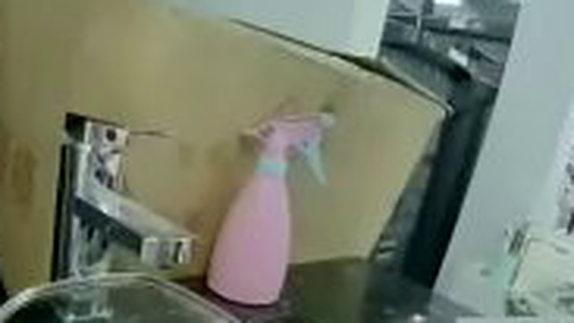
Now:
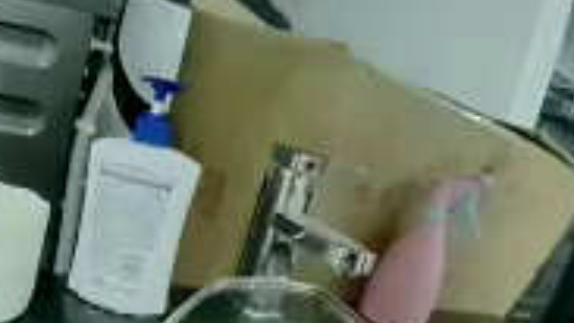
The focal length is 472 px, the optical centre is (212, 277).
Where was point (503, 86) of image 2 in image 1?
[339, 17]
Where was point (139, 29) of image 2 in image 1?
out of view
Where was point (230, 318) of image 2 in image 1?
out of view
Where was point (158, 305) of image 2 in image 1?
out of view
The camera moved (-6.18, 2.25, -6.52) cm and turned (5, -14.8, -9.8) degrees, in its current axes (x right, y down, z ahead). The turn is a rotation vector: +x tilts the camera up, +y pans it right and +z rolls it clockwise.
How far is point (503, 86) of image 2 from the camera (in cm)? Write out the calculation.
Same point in image 1: (339, 17)
Lens distortion: too large to triangulate
Depth by eye ~ 87.2 cm
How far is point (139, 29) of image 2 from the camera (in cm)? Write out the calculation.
Same point in image 1: out of view, so can't triangulate
Depth by eye ~ 129.7 cm
